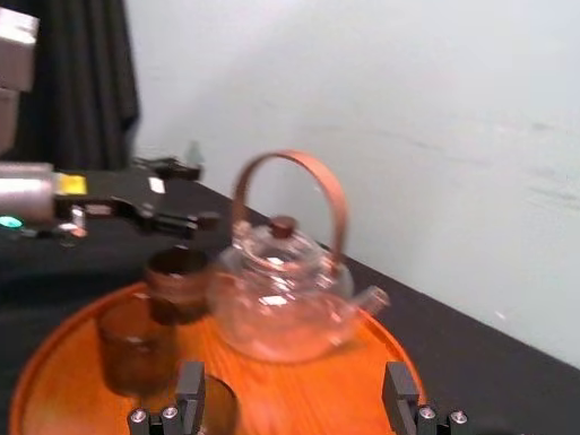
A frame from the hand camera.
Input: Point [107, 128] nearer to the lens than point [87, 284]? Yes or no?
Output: No.
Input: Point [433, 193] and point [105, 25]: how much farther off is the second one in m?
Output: I'd say 0.452m.
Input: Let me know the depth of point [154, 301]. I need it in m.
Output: Close to 0.388m.
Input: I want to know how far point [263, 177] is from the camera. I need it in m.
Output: Roughly 0.764m.
